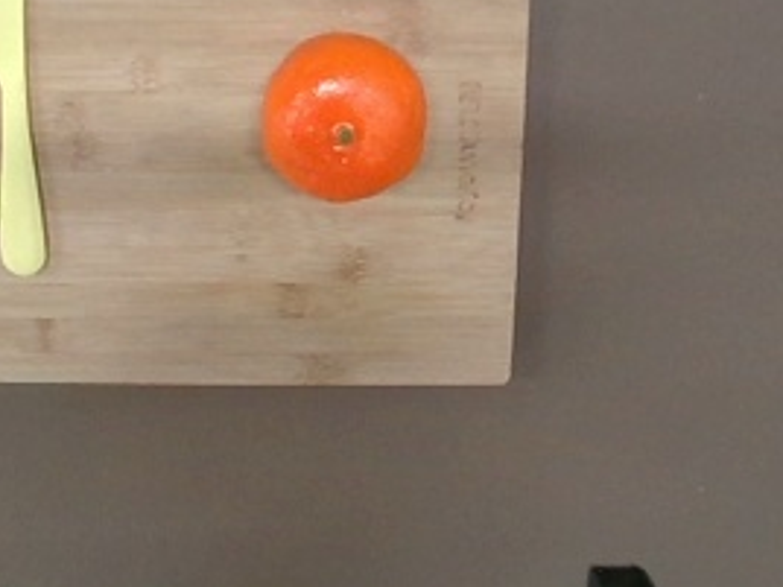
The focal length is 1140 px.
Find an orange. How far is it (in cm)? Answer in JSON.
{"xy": [349, 106], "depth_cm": 47.8}
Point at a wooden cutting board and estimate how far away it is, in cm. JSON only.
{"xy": [191, 270], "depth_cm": 55.4}
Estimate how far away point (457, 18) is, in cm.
52.7
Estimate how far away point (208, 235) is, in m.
0.550
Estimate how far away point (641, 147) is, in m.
0.557
